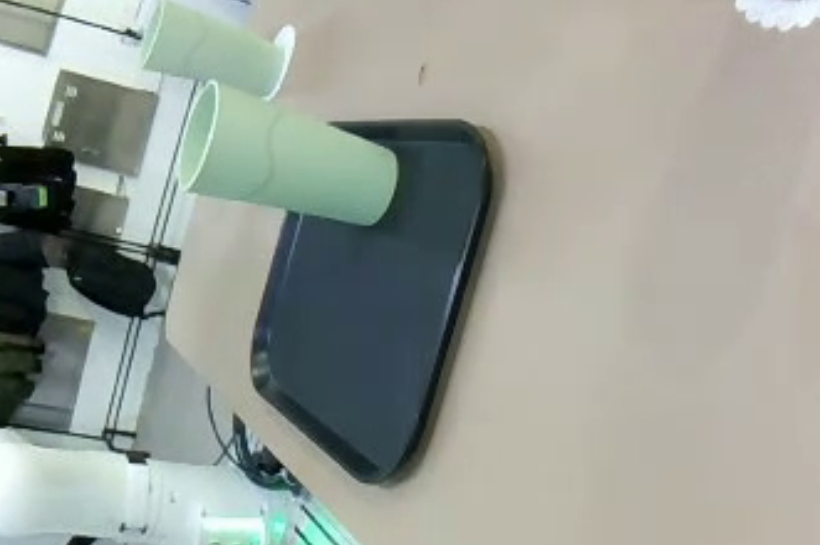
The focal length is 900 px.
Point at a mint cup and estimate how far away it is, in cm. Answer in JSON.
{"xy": [258, 152], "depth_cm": 63.5}
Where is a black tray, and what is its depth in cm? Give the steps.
Location: (357, 318)
Endpoints: (320, 448), (414, 122)
Apparent size = sqrt((414 - 320)^2 + (448 - 122)^2) = 339 px
True size ≈ 26.5 cm
Depth = focal length * true size / apparent size = 900 * 26.5 / 339 = 70.4 cm
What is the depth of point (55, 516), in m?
1.02
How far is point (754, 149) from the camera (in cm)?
38.7
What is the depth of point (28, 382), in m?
4.23
